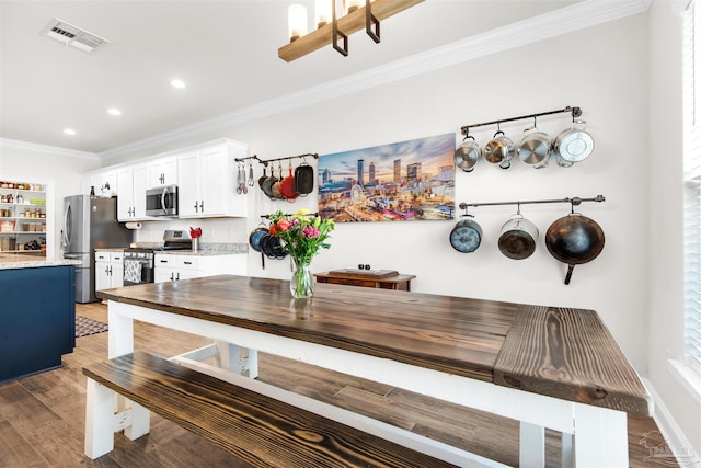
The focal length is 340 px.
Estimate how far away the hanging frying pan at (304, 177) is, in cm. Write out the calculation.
Endpoints: (303, 162), (303, 195)
Physical size ≈ 37.4 cm
Size in pixels = 195 - 162 = 33 px
Distance from the camera = focal length · physical size / size in pixels = 340 · 37.4 / 33 = 385.3 cm
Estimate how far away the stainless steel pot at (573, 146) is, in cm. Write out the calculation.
Endpoints: (553, 155), (592, 136)
Physical size ≈ 31.1 cm
Size in pixels = √((592 - 553)² + (155 - 136)²) = 43 px
Distance from the camera = focal length · physical size / size in pixels = 340 · 31.1 / 43 = 245.9 cm
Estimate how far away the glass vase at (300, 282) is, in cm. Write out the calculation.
Endpoints: (305, 262), (300, 298)
Physical size ≈ 17.0 cm
Size in pixels = √((305 - 300)² + (298 - 262)²) = 36 px
Distance from the camera = focal length · physical size / size in pixels = 340 · 17.0 / 36 = 160.6 cm
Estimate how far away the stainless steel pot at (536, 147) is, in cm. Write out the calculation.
Endpoints: (534, 127), (534, 168)
Physical size ≈ 30.9 cm
Size in pixels = 168 - 127 = 41 px
Distance from the camera = focal length · physical size / size in pixels = 340 · 30.9 / 41 = 256.2 cm
